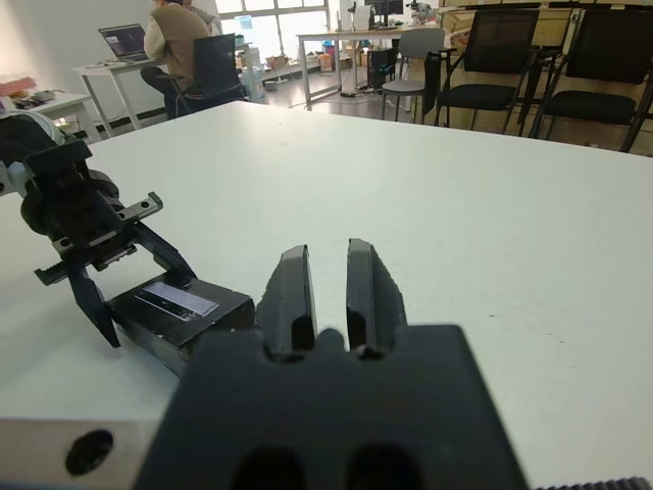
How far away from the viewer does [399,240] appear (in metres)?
0.314

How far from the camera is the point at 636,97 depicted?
1.814 m

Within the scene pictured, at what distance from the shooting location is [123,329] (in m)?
0.225

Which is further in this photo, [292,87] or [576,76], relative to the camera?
[292,87]

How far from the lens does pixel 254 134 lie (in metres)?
0.665

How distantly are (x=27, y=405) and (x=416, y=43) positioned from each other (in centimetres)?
289.0

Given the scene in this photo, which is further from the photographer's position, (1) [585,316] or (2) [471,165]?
(2) [471,165]

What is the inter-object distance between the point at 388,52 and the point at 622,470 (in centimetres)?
422.2

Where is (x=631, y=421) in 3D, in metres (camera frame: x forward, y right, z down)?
(0.164, 0.165, 0.090)

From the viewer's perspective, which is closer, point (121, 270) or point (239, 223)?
point (121, 270)

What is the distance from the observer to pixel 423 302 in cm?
24.4

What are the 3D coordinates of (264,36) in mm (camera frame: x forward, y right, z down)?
(3759, -906, -2816)

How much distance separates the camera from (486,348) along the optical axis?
0.207 m

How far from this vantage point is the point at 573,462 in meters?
0.151

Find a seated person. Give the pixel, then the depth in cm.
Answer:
[179, 42], 195.1 cm

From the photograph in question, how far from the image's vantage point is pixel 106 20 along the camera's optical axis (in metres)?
2.735

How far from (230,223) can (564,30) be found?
2890 millimetres

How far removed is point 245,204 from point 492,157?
0.385 meters
